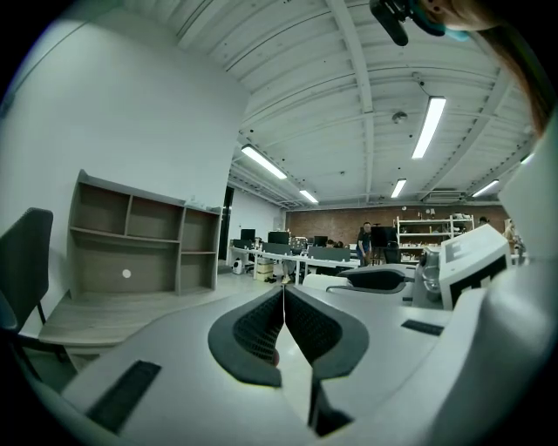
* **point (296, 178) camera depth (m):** 3.65
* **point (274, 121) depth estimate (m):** 1.75
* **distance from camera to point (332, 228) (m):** 4.70
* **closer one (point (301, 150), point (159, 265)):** point (159, 265)
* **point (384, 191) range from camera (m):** 3.70
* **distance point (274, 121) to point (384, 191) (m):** 4.17
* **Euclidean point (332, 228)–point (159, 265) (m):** 4.91
